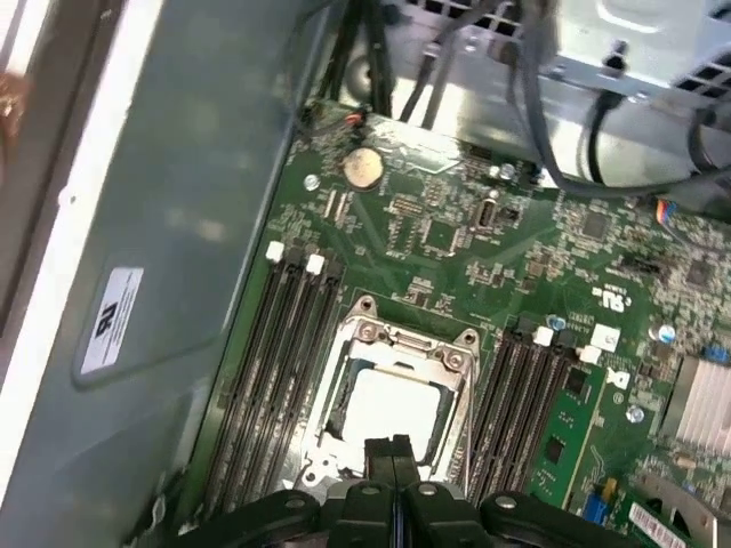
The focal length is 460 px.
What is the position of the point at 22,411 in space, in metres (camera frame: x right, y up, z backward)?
(-0.066, -0.026, -0.086)

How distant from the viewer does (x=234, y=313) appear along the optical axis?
0.235 meters

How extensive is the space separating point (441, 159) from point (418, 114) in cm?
3.4

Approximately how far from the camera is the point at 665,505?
0.617 feet

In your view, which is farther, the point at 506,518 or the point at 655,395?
the point at 655,395

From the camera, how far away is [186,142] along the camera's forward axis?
13.7cm

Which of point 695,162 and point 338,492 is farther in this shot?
point 695,162

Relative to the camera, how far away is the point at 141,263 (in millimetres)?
133

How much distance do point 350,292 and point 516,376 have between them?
0.094 meters

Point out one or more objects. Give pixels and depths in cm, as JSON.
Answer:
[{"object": "cpu cover", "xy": [403, 339], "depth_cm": 22.8}]

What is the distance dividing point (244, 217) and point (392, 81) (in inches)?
4.55

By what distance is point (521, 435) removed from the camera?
0.228 m

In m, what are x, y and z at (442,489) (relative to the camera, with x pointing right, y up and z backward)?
(0.020, -0.052, -0.112)

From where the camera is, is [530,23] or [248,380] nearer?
[530,23]

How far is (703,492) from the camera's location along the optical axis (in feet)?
0.751

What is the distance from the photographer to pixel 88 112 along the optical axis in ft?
0.282

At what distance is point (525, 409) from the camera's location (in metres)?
0.227

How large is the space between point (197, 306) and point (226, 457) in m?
0.096
